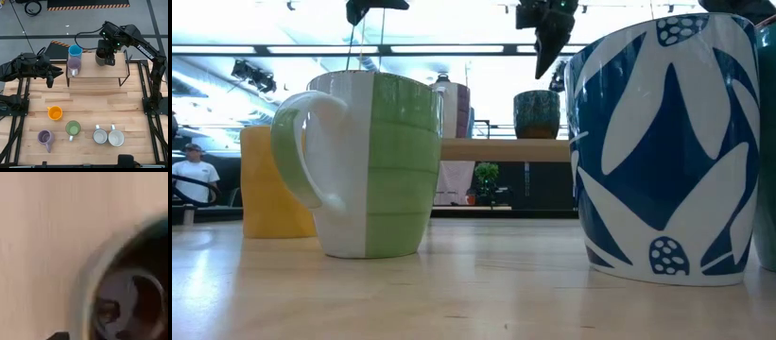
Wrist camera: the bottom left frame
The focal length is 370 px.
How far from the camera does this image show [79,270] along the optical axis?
10.02 inches

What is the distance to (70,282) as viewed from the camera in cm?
25.3

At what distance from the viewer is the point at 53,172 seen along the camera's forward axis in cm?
25.4

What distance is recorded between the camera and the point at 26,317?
0.810 feet

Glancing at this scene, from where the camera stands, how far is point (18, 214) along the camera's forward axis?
0.818 feet

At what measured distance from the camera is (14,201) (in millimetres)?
249

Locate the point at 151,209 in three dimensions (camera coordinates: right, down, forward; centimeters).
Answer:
(4.9, -3.3, 26.5)

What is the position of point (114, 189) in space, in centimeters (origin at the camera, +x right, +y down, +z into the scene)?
(2.2, -4.6, 26.1)

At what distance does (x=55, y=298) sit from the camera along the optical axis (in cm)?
25.1

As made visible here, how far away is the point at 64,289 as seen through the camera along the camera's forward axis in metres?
0.25

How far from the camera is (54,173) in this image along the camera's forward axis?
25.4 centimetres
